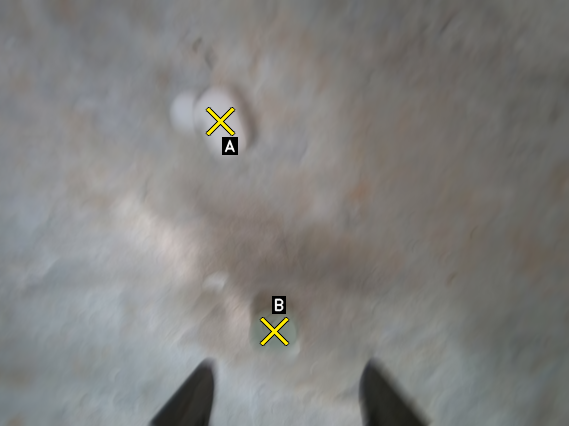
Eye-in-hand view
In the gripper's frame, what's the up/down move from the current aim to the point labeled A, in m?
0.082m up

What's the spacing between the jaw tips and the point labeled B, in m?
Approx. 0.024m

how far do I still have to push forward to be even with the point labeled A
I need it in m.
Approx. 0.031m

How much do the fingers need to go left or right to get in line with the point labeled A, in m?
0.024m left

